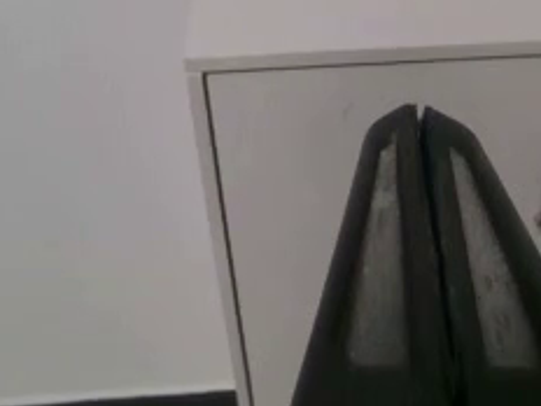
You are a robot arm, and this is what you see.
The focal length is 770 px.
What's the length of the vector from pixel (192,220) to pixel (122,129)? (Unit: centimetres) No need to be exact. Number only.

14

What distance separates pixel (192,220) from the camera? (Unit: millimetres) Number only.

870

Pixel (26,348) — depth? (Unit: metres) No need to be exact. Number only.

1.00

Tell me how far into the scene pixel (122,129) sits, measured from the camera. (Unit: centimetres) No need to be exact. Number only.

80

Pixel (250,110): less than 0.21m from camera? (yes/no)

No.

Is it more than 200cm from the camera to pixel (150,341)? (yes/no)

No.

